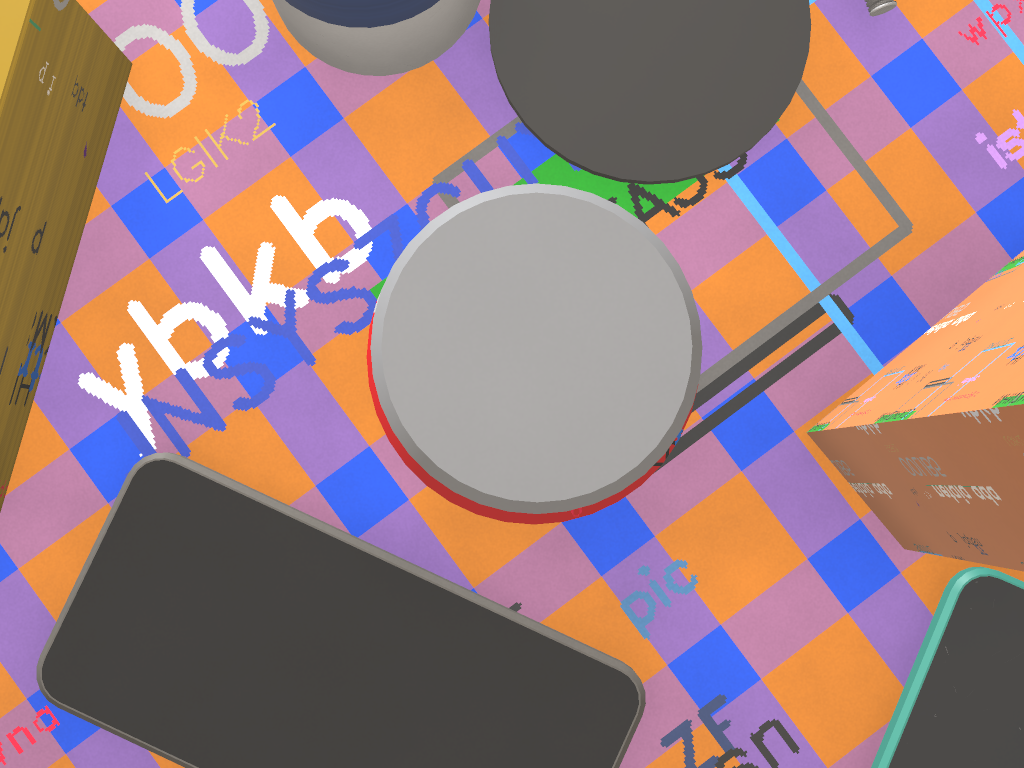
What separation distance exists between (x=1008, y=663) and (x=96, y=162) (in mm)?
279

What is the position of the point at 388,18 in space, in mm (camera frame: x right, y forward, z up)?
(-30, 322, 89)

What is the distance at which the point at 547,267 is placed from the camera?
222 millimetres

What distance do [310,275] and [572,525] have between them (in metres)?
0.099

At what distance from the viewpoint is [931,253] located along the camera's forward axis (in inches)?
14.37

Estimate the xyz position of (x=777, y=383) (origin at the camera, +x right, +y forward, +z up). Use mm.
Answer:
(73, 362, 0)

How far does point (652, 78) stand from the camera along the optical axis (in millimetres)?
363

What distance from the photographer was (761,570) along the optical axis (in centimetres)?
35.9

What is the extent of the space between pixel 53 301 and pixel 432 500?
0.377ft

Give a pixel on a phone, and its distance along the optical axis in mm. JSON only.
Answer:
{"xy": [311, 646], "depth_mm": 348}

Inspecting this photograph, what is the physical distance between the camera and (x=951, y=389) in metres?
0.265

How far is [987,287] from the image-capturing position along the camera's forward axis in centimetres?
35.2

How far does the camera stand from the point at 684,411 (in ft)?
0.728

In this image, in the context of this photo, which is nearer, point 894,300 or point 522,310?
point 522,310

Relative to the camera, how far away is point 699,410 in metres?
0.361

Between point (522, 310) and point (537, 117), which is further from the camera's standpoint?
point (537, 117)

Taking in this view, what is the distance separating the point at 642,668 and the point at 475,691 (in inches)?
1.81

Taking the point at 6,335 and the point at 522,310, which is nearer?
the point at 522,310
